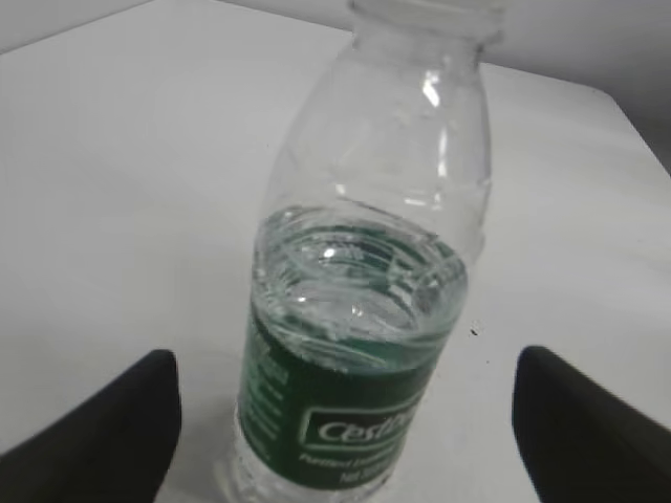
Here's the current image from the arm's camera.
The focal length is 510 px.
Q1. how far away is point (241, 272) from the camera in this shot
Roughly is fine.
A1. Approx. 27 centimeters

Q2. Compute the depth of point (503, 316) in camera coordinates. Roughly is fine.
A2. Approx. 27 centimeters

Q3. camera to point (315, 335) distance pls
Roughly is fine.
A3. Approx. 13 centimeters

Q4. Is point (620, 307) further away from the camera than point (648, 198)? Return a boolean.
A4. False

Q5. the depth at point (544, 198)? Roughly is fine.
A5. Approx. 38 centimeters

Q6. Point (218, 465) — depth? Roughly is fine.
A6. Approx. 18 centimeters

